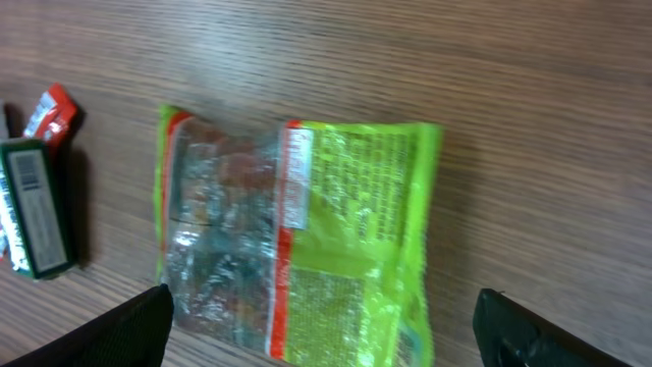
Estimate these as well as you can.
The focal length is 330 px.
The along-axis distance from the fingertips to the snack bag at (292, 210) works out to 7.0 centimetres.
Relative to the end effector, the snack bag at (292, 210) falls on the left.
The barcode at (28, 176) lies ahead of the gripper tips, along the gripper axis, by 12.4 centimetres.
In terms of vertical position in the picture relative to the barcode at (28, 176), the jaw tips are further down.
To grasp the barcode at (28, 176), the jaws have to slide left.
